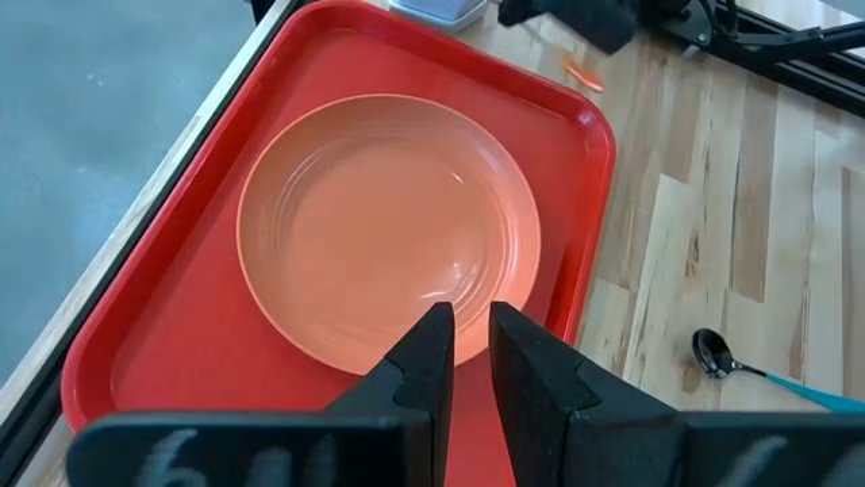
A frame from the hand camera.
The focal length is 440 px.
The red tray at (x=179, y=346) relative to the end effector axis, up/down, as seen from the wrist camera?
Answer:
down: 13.1 cm
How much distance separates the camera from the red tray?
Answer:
around 33.7 cm
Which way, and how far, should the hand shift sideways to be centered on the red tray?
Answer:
left: 21.0 cm
